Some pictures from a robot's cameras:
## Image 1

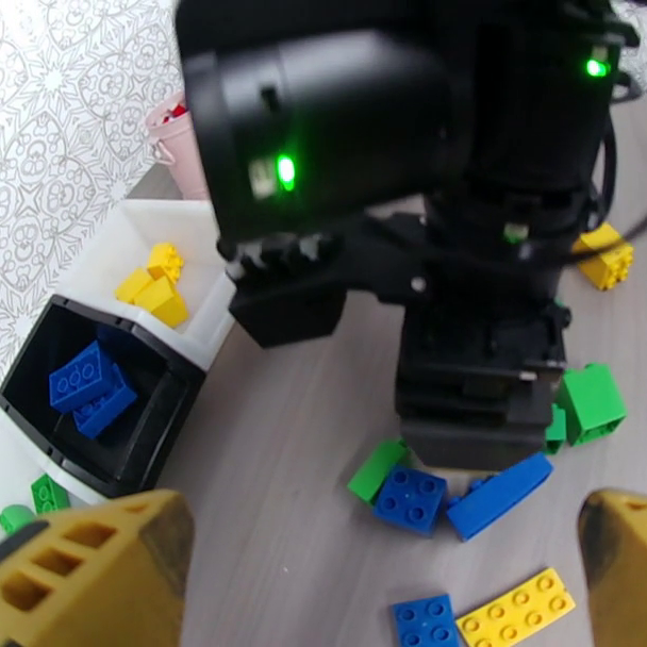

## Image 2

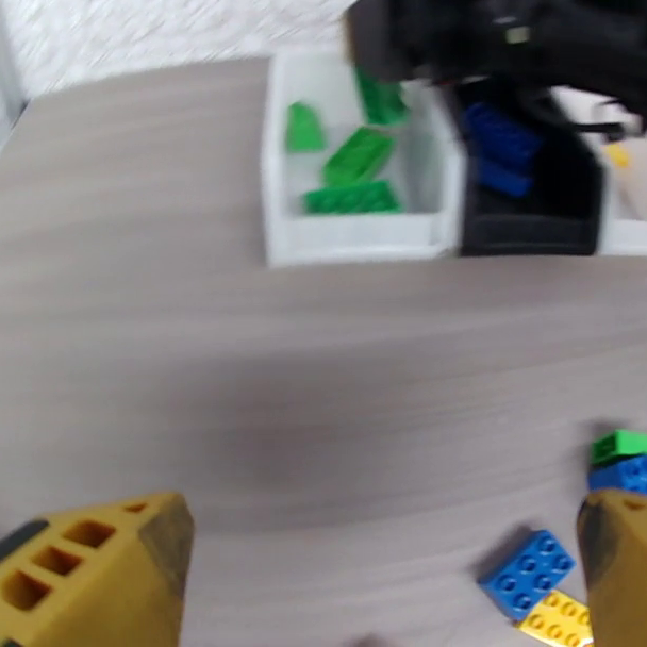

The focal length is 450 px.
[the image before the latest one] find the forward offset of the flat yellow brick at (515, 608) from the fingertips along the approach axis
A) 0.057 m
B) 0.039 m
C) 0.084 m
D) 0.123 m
B) 0.039 m
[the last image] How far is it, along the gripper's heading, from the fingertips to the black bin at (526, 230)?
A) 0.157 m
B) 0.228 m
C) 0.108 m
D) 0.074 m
B) 0.228 m
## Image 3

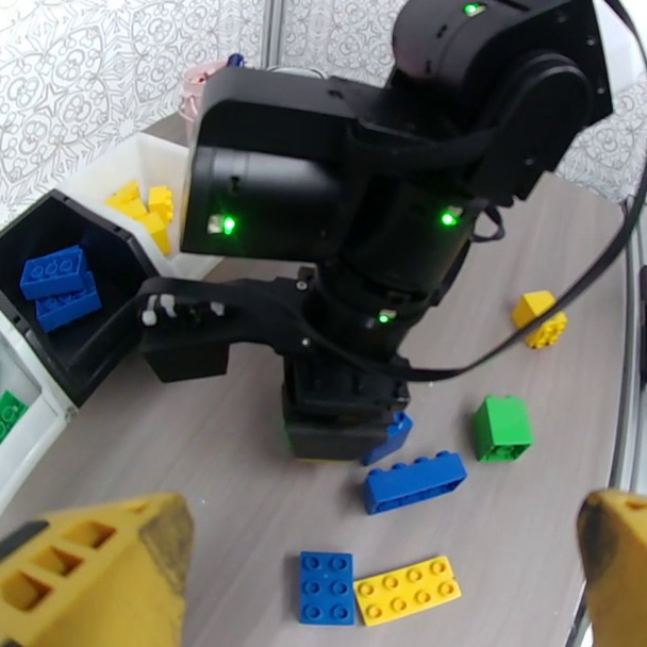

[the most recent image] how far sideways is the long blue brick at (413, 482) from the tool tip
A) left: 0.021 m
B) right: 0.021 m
B) right: 0.021 m
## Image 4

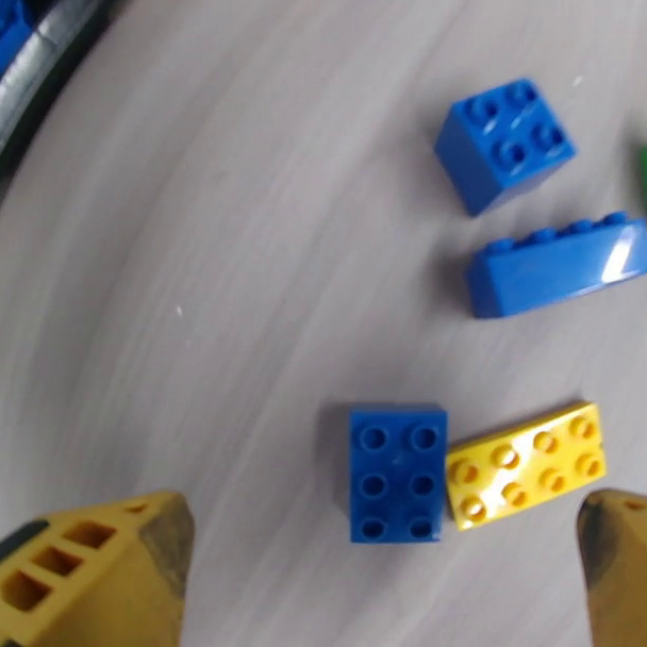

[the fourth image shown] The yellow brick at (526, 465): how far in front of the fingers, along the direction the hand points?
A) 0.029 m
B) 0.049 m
B) 0.049 m
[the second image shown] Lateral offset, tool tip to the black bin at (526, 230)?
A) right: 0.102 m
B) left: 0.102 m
A) right: 0.102 m
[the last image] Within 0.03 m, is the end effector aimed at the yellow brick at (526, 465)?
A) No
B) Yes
A) No
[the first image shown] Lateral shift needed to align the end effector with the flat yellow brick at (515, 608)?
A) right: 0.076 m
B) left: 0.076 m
A) right: 0.076 m
